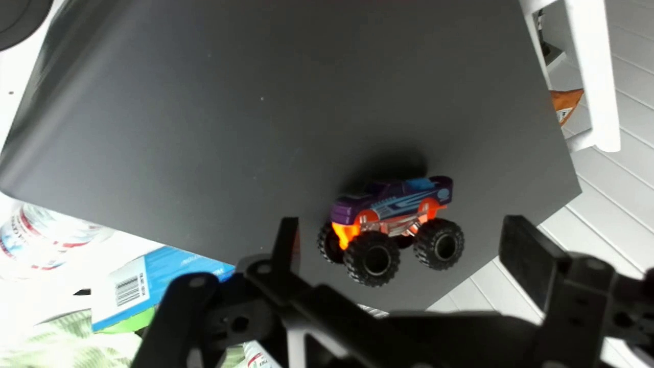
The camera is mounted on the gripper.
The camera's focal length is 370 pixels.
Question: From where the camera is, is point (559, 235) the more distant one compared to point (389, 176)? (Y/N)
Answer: Y

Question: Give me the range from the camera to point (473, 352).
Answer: approx. 3.3 in

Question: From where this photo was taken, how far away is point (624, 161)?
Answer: approx. 24.5 in

